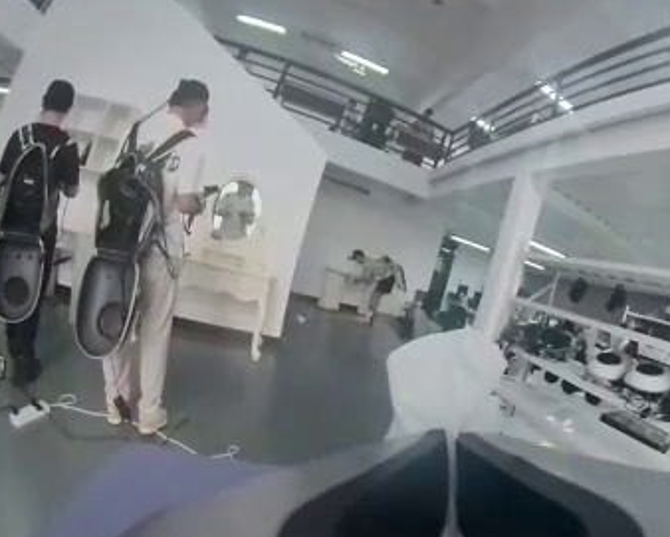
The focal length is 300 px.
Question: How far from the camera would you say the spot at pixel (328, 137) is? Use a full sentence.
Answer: The distance between the lens and the spot at pixel (328, 137) is 448.9 cm.

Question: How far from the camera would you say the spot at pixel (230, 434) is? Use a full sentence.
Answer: The distance between the lens and the spot at pixel (230, 434) is 169.8 cm.

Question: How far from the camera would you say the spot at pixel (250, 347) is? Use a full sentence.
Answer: The distance between the lens and the spot at pixel (250, 347) is 310.8 cm.

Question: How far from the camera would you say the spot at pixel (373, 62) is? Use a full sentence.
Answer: The distance between the lens and the spot at pixel (373, 62) is 672.9 cm.

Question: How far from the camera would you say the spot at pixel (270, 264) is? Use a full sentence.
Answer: The distance between the lens and the spot at pixel (270, 264) is 320.2 cm.

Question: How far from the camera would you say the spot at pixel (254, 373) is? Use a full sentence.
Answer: The distance between the lens and the spot at pixel (254, 373) is 256.9 cm.

